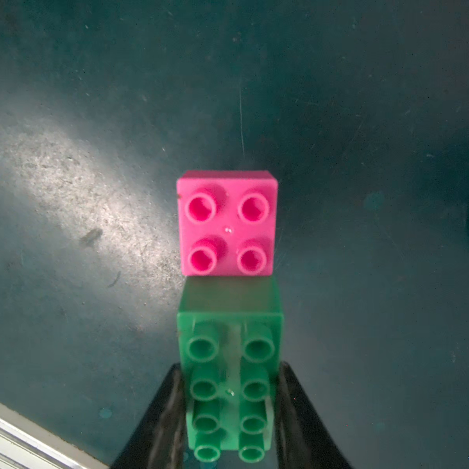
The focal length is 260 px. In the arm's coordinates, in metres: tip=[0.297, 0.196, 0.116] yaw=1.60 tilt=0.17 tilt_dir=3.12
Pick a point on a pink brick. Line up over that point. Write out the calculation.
Pink brick: at (226, 201)
Going straight down, the gripper lands at: (221, 381)
Gap right in the image ≈ 0.001 m
Gap up in the image ≈ 0.061 m
Image right, in the arm's axes = (cos(yaw), sin(yaw)) = (cos(1.60), sin(1.60)) = (-0.029, 1.000)
Image up, in the arm's axes = (-sin(yaw), cos(yaw)) = (-1.000, -0.029)
Move = gap right · image right + gap up · image up = 0.001 · (-0.029, 1.000) + 0.061 · (-1.000, -0.029) = (-0.061, -0.001) m
Goal = tip + move = (0.297, 0.196) + (-0.061, -0.001) = (0.236, 0.195) m
Length of the move = √((-0.061)² + (-0.001)²) = 0.061 m
Lined up already (within 0.02 m)? 0.061 ≥ 0.02, so no
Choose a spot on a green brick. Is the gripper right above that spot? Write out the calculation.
Green brick: at (231, 318)
Going straight down, the gripper lands at: (221, 381)
Gap right in the image ≈ 0.003 m
Gap up in the image ≈ 0.030 m
Image right, in the arm's axes = (cos(yaw), sin(yaw)) = (cos(1.60), sin(1.60)) = (-0.029, 1.000)
Image up, in the arm's axes = (-sin(yaw), cos(yaw)) = (-1.000, -0.029)
Move = gap right · image right + gap up · image up = 0.003 · (-0.029, 1.000) + 0.030 · (-1.000, -0.029) = (-0.030, 0.002) m
Goal = tip + move = (0.297, 0.196) + (-0.030, 0.002) = (0.267, 0.198) m
Length of the move = √((-0.030)² + 0.002²) = 0.030 m
Lined up (within 0.02 m)? 0.030 ≥ 0.02, so no
